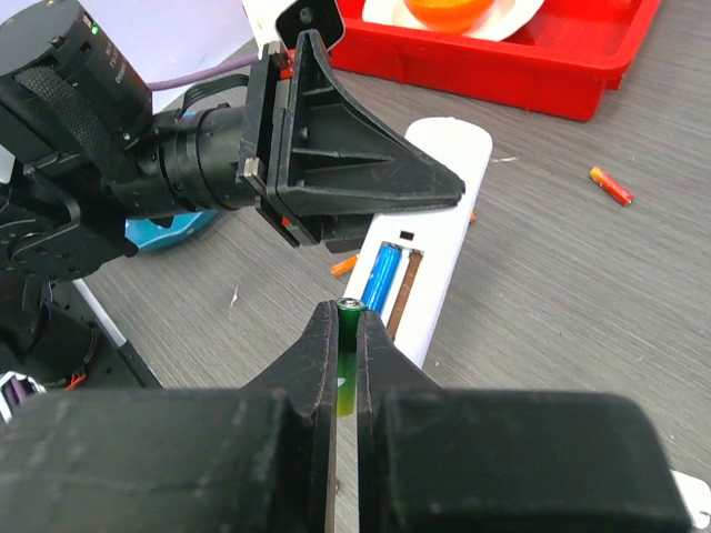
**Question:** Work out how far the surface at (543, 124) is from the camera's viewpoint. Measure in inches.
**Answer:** Around 17.0 inches

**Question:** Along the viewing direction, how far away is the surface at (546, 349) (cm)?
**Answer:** Around 32.8 centimetres

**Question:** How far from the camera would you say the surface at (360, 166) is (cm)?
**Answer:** Around 20.6 centimetres

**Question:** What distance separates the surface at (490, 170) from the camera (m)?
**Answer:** Around 0.419 metres

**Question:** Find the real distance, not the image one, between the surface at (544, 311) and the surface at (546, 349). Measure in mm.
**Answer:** Around 31 millimetres

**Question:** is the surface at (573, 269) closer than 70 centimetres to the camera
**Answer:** Yes

